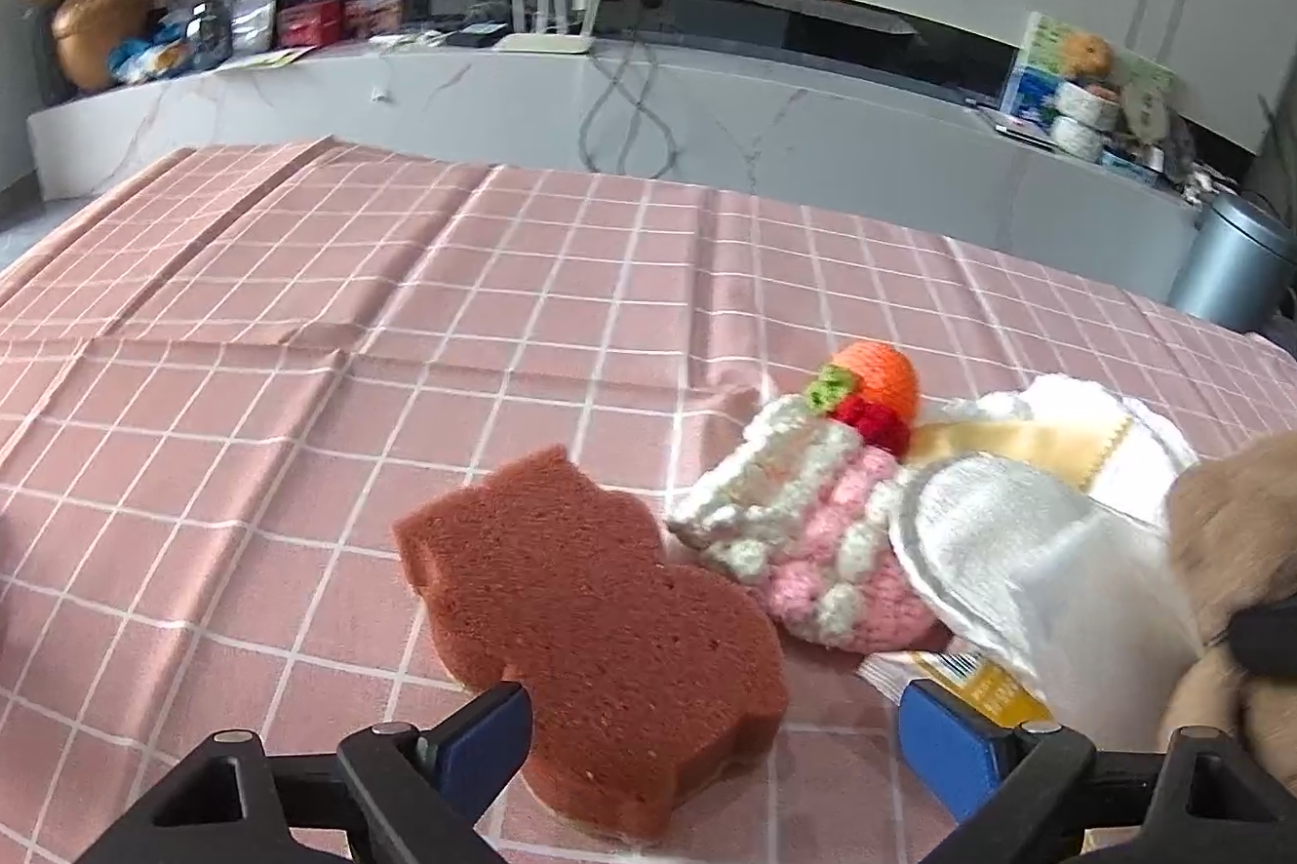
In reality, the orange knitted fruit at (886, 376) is 4 centimetres wide.
